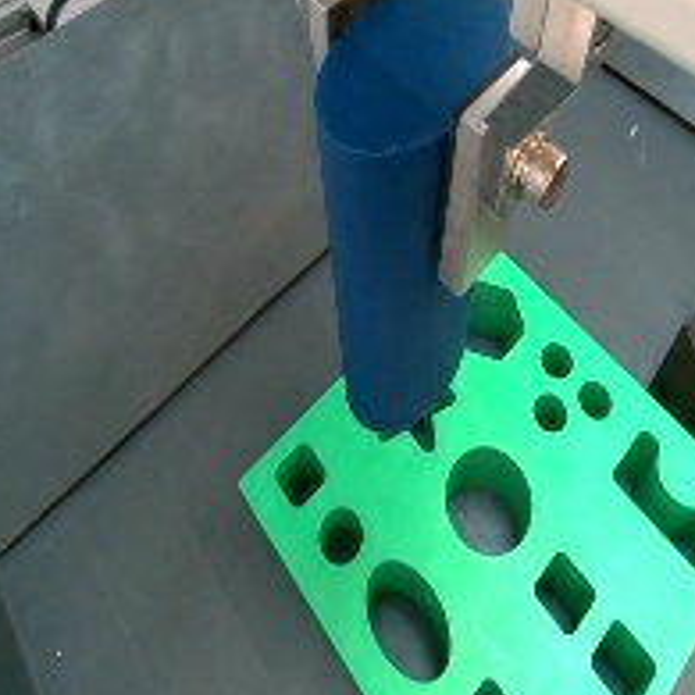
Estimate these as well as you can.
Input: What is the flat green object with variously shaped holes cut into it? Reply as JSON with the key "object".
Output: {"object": "peg board"}
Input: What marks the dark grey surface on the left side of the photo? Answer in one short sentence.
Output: It has faint, pale smudges and a few small light specks.
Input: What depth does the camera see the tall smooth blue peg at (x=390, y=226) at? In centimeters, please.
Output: ~12.6 cm
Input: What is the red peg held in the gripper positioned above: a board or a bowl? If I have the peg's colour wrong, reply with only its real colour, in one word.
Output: Blue
